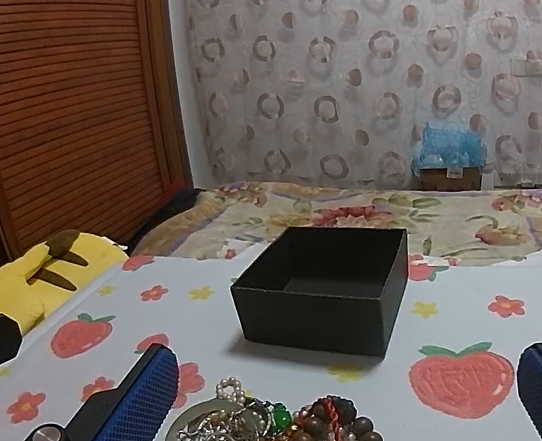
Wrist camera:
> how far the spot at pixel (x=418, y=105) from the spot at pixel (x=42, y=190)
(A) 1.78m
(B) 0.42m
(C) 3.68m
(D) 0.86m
(A)
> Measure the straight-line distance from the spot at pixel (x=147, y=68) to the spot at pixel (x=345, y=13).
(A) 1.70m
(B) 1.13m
(B)
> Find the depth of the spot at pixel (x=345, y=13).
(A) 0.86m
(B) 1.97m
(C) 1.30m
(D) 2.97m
(B)
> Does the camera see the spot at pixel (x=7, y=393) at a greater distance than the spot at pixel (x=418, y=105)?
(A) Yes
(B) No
(B)
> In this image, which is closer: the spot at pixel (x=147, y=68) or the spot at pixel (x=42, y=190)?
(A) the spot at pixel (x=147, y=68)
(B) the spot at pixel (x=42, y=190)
(B)
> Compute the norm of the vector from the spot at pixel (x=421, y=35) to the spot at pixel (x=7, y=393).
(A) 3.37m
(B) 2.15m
(B)
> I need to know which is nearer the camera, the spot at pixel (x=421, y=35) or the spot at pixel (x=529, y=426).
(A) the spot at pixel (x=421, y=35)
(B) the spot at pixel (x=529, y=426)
(B)
